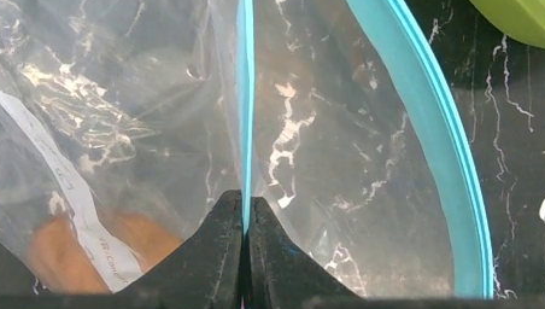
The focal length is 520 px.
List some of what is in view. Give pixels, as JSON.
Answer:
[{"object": "zipper", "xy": [408, 56]}]

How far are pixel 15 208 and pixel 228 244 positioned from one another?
0.251 meters

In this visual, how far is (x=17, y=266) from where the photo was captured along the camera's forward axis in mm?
314

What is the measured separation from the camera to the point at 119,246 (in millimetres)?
318

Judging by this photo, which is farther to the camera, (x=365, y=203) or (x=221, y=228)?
(x=365, y=203)

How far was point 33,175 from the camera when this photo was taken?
31.0 centimetres

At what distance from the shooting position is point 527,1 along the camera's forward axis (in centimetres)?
26.8

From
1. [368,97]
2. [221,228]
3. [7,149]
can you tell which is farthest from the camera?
[368,97]

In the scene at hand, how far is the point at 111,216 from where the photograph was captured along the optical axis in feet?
1.049

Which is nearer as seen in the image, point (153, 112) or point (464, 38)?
point (153, 112)

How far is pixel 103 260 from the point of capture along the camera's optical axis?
0.315 m

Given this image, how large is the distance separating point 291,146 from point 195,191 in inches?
2.63

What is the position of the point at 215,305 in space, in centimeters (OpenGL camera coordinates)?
(-0.8, -2.2, -7.6)

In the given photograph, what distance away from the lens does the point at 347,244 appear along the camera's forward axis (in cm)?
34.1

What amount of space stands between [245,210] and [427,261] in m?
0.244

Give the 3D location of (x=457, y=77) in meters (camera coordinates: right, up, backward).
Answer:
(0.122, 0.051, -0.348)

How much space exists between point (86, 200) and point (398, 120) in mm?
204

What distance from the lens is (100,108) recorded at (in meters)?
0.318
